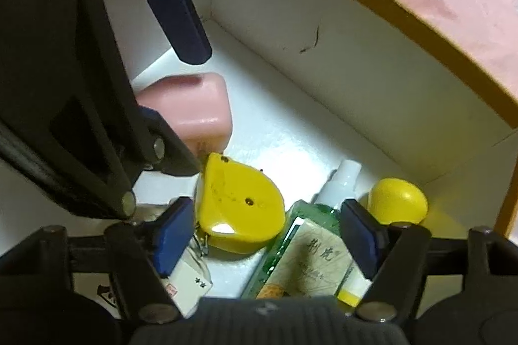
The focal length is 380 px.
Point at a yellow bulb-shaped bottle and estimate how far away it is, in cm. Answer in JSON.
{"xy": [396, 200], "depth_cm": 20.6}
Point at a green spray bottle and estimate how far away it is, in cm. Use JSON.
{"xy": [314, 255], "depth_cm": 18.8}
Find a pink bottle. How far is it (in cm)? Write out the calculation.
Pixel: (195, 106)
Edge pixels: (166, 77), (230, 136)
Size in the image = sqrt((230 - 166)**2 + (136 - 77)**2) = 87 px
Physical size ~ 4.9 cm
Distance = focal length * physical size / size in the image = 380 * 4.9 / 87 = 21.4 cm
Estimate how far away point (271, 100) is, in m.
0.250
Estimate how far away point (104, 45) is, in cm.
8.7
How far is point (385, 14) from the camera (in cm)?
17.2
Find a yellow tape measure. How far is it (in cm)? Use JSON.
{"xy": [237, 205], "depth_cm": 19.2}
